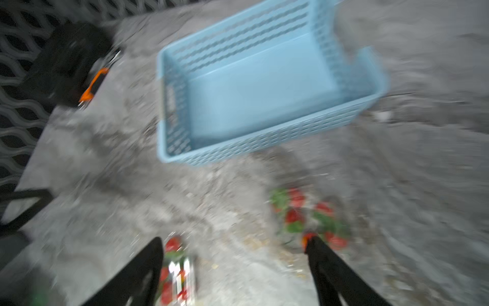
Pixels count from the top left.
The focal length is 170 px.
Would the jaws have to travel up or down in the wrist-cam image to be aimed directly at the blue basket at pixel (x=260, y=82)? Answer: up
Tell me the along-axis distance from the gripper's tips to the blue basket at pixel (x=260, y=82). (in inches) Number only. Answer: 11.9
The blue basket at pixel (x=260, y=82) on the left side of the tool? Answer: No.
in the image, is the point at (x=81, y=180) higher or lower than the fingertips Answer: Higher.
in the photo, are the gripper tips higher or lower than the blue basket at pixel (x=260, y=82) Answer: Lower.
